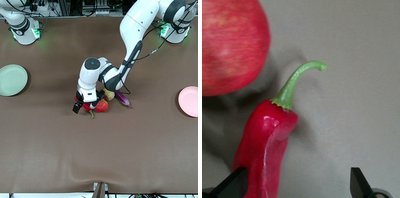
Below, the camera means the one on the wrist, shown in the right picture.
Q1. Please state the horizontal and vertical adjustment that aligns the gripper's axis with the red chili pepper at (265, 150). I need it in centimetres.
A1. 2.2 centimetres left / 3.6 centimetres up

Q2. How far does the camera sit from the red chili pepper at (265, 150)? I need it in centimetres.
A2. 13.0 centimetres

